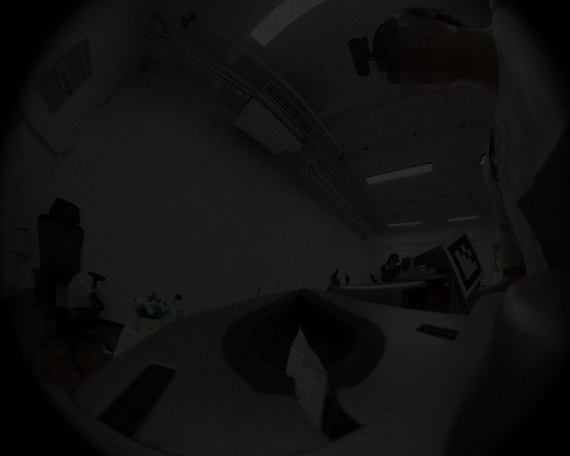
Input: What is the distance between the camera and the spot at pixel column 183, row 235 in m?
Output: 1.17 m.
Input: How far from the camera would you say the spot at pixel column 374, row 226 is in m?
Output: 5.17 m.
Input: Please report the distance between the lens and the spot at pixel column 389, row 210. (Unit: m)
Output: 4.24 m.
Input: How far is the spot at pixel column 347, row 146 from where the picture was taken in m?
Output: 2.31 m.
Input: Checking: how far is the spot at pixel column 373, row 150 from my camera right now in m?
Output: 2.17 m.
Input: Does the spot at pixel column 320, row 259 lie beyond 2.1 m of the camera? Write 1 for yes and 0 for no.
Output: 1
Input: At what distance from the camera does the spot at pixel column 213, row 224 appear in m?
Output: 1.43 m.
